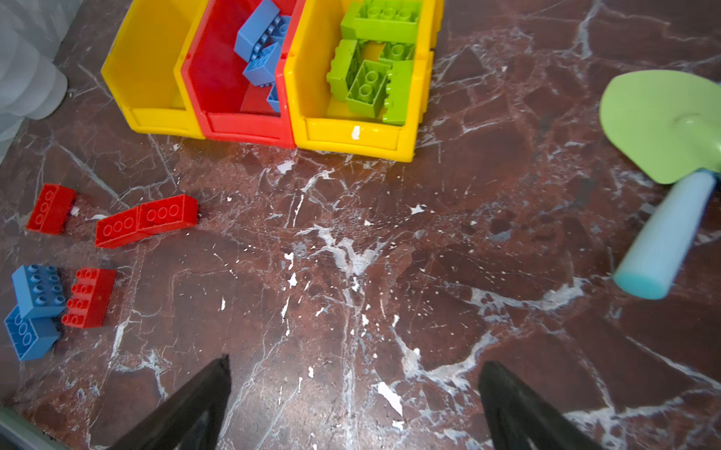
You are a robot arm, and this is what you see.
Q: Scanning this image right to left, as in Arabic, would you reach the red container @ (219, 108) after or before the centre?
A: after
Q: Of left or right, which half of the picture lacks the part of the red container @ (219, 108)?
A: right
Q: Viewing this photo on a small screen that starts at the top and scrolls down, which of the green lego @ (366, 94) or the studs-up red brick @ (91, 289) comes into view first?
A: the green lego
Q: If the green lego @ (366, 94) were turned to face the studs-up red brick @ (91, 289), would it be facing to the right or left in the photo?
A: left
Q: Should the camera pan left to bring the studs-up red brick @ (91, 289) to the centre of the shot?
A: yes
